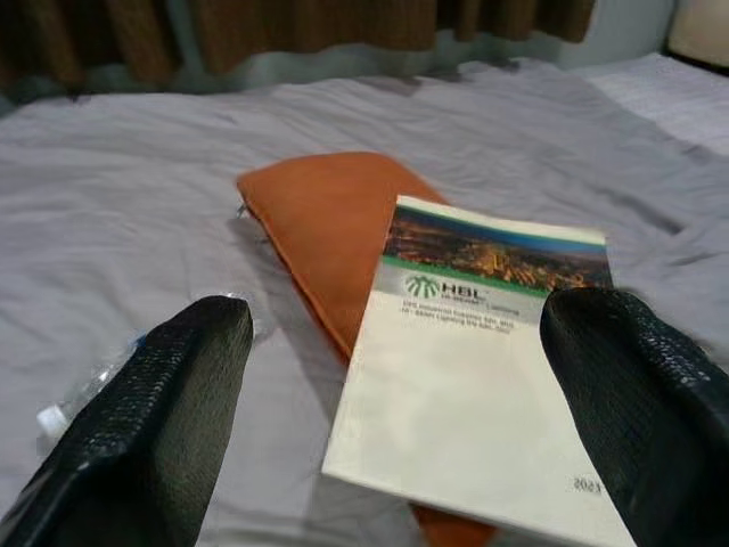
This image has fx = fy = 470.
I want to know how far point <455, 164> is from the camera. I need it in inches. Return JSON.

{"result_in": 31.2}

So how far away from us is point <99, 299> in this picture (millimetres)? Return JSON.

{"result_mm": 499}

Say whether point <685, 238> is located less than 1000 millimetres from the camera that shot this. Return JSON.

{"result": true}

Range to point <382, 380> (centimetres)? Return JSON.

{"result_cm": 29.9}

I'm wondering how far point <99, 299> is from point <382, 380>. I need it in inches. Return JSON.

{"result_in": 14.4}

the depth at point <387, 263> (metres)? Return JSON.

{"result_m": 0.378}

